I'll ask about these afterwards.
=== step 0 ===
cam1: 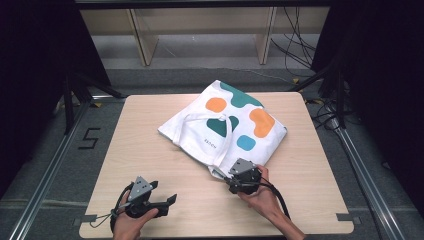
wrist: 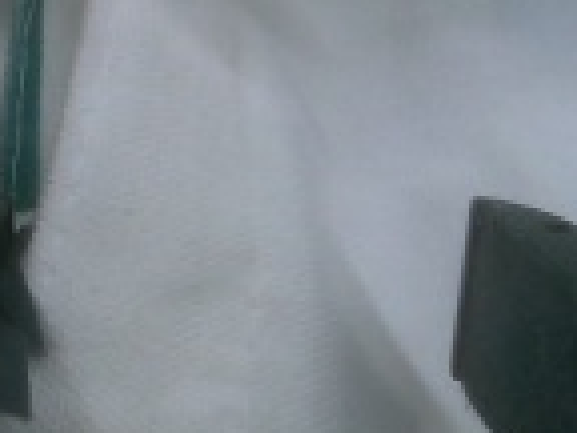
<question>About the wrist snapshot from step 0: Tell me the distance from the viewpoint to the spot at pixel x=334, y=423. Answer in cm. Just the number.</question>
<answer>10.8</answer>
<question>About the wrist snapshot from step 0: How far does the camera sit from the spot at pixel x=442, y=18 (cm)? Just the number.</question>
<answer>17.3</answer>
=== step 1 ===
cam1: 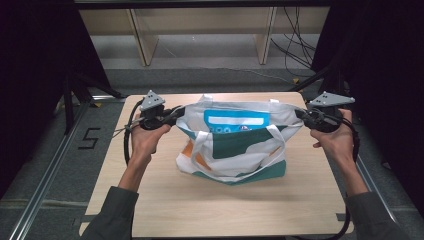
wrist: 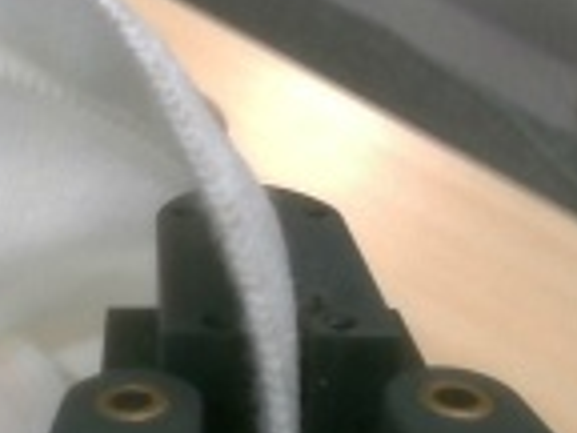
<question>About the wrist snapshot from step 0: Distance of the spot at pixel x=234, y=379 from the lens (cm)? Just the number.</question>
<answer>10.0</answer>
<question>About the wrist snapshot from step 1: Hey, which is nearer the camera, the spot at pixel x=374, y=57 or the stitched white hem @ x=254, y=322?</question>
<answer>stitched white hem @ x=254, y=322</answer>
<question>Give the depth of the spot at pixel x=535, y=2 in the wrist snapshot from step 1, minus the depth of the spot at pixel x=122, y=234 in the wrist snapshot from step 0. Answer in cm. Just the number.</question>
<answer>197.4</answer>
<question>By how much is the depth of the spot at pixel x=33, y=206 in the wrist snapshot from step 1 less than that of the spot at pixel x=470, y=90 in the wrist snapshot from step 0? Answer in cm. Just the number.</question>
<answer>3.4</answer>
